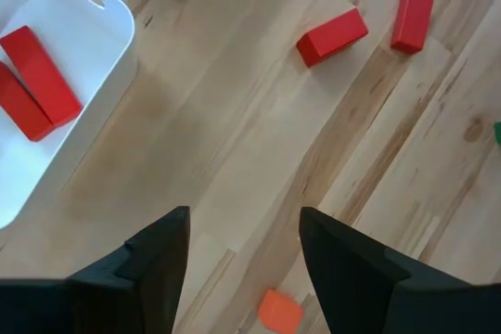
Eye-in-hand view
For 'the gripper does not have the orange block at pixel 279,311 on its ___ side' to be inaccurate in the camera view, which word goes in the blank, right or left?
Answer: Right.
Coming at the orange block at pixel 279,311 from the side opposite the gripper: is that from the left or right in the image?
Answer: Right.
